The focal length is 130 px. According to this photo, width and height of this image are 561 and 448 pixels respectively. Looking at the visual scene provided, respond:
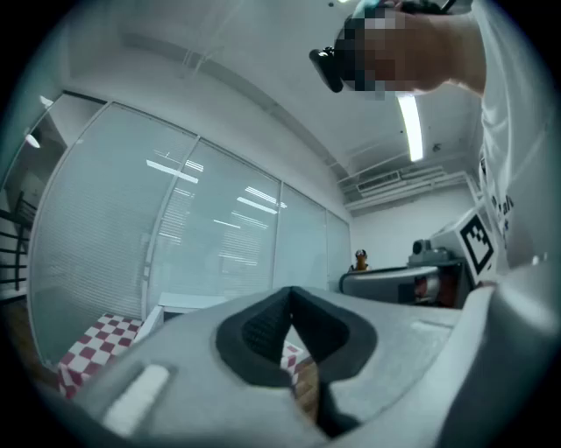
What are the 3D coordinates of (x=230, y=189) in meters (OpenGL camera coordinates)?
(-0.568, 0.345, -1.307)

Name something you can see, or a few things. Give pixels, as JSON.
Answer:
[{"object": "frosted glass wall", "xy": [219, 235]}, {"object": "long white ceiling strip light", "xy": [408, 127]}]

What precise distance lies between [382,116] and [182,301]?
3.617 metres

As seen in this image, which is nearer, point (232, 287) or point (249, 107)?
point (232, 287)

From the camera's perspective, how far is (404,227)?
263.4 centimetres

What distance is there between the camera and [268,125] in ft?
6.244

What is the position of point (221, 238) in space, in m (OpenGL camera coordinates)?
(-0.583, -0.151, -1.151)

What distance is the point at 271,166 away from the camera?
178.0 cm

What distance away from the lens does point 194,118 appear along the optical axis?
1.080 metres

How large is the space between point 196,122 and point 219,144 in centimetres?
39.7

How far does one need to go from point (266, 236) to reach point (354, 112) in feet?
8.136

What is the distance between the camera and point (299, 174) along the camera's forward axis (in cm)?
221.4

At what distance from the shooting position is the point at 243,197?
140.4 centimetres

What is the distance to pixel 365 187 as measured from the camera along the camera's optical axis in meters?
2.856

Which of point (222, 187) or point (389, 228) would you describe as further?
point (389, 228)

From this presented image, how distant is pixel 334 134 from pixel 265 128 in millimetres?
1317

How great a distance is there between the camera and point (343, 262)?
2.777 meters

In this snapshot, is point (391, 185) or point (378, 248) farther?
point (378, 248)
